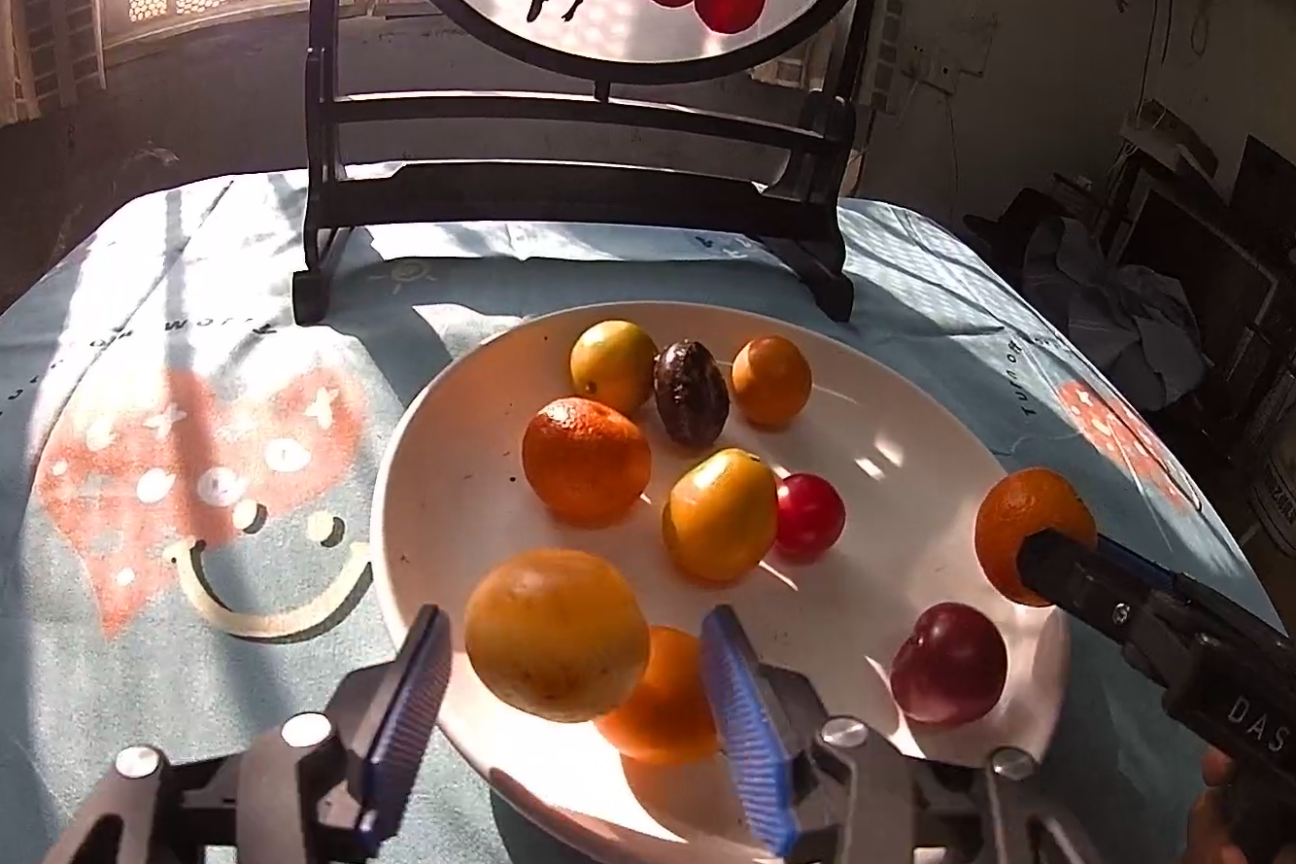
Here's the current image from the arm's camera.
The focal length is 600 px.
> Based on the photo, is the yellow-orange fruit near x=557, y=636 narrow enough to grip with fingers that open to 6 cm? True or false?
True
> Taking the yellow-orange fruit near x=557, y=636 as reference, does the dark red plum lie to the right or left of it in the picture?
Right
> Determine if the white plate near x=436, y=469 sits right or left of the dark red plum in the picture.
Left
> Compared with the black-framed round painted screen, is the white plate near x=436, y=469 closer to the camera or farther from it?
Closer
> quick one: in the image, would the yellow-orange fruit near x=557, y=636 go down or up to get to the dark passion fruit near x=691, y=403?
Up
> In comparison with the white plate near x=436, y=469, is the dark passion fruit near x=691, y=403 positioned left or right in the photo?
Right
